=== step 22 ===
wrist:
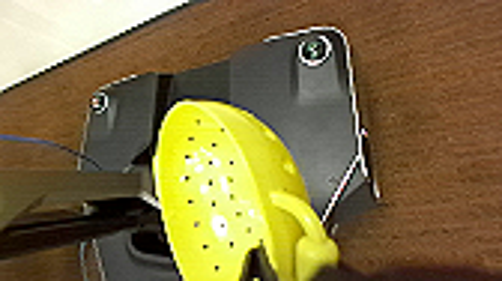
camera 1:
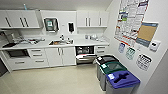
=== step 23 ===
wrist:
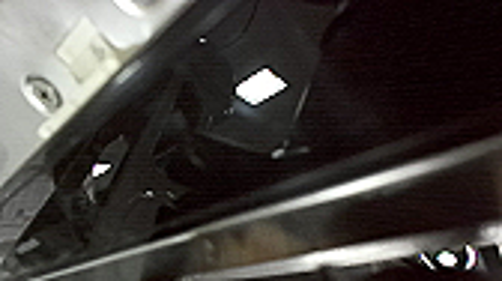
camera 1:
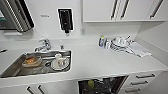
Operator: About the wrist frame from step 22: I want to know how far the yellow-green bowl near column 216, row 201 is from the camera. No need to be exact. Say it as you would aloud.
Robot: Two hundred fourteen millimetres
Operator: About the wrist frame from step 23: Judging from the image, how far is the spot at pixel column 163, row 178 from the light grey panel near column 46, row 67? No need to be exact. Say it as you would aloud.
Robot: Sixty-three millimetres
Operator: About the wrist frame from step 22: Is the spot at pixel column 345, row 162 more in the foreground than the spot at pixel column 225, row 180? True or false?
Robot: False
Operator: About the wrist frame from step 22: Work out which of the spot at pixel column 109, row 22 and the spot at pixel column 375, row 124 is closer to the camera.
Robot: The spot at pixel column 375, row 124
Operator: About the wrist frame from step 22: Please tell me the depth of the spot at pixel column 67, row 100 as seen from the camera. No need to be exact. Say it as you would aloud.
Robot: One thousand one hundred fifty-three millimetres
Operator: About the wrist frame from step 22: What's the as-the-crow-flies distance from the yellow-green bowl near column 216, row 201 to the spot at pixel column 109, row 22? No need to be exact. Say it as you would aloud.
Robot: One thousand eighty-one millimetres
